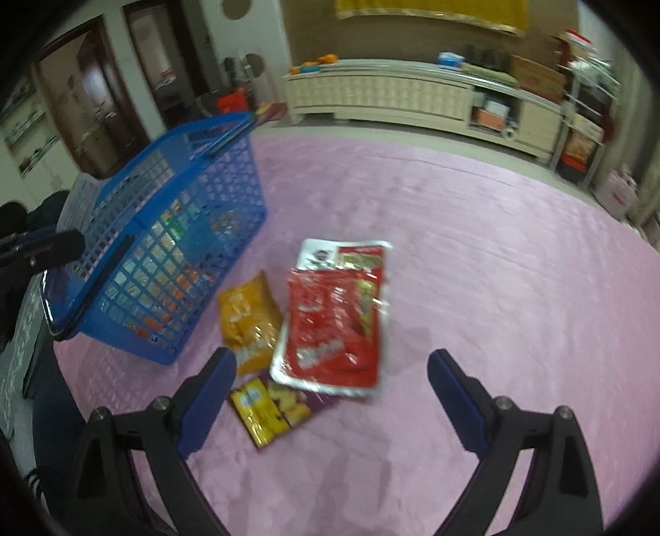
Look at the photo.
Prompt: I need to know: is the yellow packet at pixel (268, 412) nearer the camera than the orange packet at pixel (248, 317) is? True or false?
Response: true

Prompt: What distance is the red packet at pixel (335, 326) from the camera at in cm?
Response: 18.0 cm

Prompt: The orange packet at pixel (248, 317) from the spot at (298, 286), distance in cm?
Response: 5.1 cm

